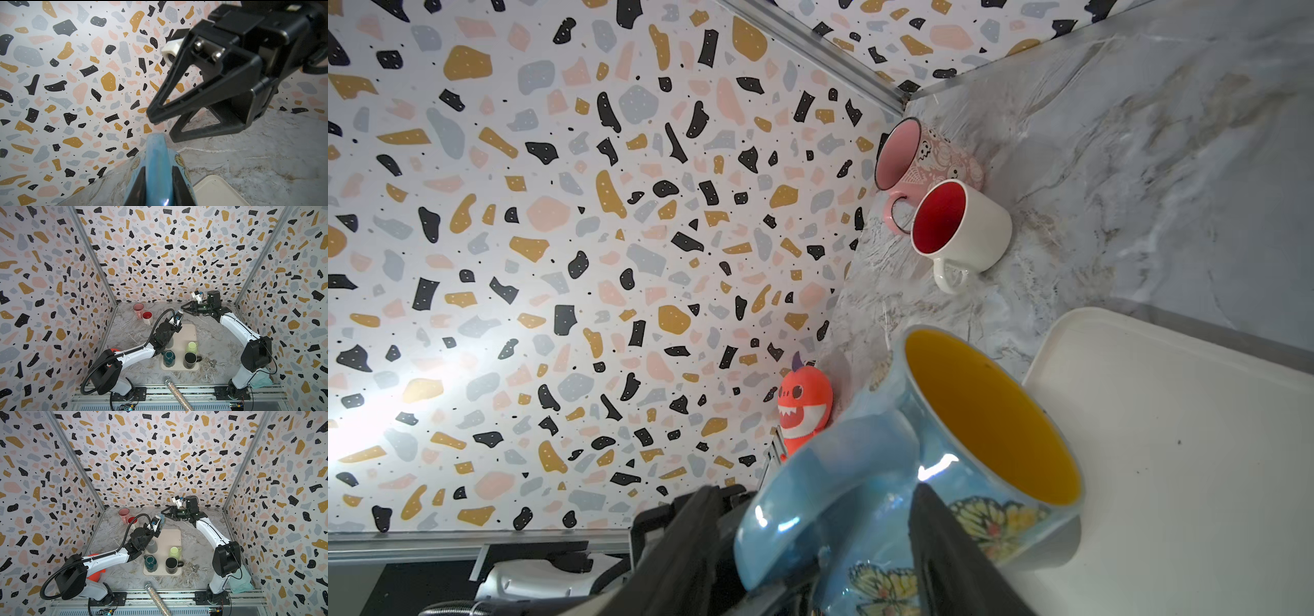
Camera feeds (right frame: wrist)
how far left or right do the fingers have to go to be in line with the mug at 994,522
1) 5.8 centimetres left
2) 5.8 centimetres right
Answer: 2
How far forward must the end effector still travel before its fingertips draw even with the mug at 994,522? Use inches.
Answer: 0.4 inches
